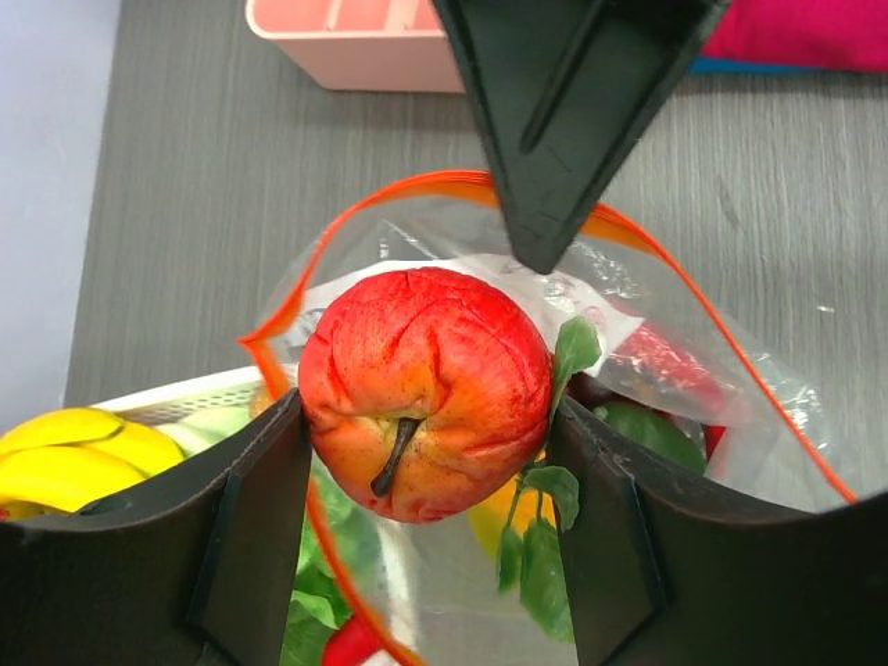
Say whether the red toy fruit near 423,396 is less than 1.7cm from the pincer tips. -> No
